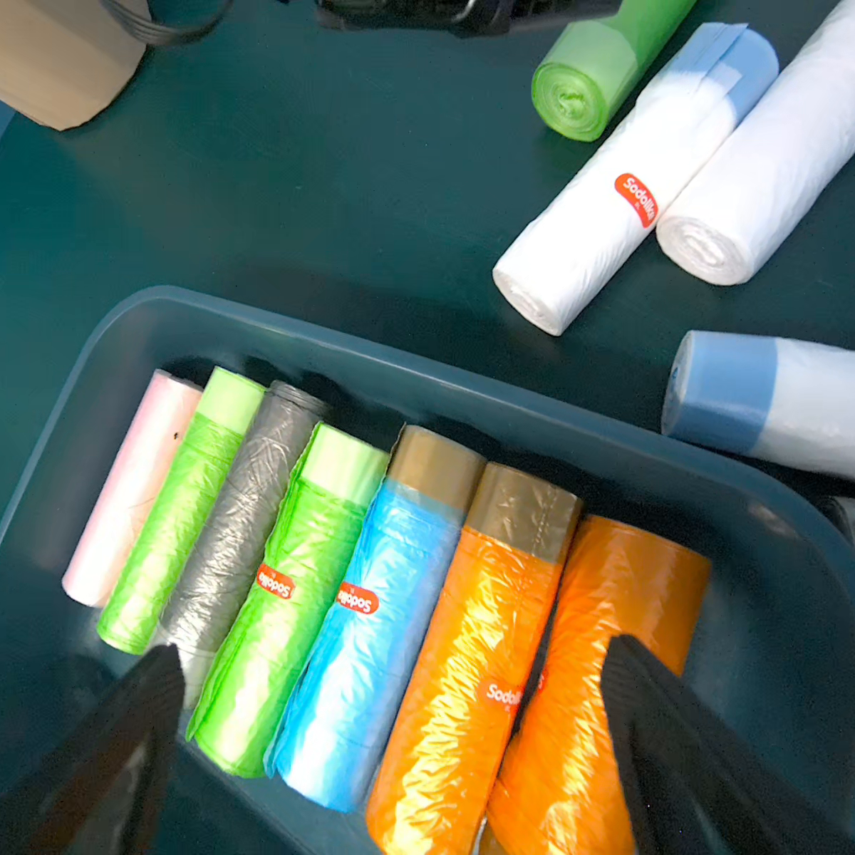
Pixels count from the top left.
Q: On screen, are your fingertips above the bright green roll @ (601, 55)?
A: No.
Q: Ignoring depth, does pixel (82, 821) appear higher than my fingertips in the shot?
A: No.
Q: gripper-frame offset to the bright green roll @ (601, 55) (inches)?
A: Right: 4.2 inches, up: 5.0 inches and forward: 8.8 inches.
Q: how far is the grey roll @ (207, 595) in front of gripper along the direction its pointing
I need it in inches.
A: 4.3 inches.
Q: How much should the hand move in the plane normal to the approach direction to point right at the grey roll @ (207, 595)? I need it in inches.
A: Left: 3.4 inches and down: 3.7 inches.
